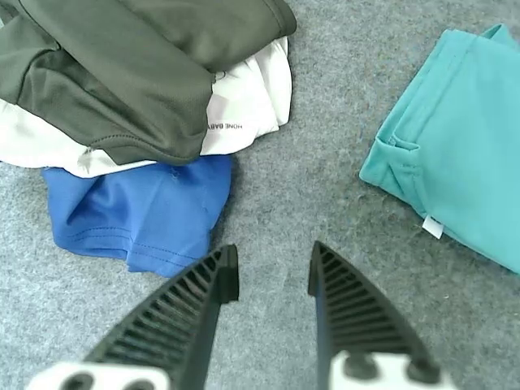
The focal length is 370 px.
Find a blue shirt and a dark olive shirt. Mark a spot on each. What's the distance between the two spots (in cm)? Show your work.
Blue shirt: pixel (139, 207), depth ≈ 25.3 cm
Dark olive shirt: pixel (139, 66), depth ≈ 22.9 cm
Gap in the image plane ≈ 8.9 cm
Depth gap = 25.3 - 22.9 = 2.4 cm
Straight-line distance = sqrt(gap in the image plane^2 + depth gap^2) = sqrt(8.9^2 + 2.4^2) = 9.2 cm
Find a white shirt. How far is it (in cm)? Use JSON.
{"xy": [248, 97], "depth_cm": 27.2}
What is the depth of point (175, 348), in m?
0.083
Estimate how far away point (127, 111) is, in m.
0.230
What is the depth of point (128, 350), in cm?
8.3
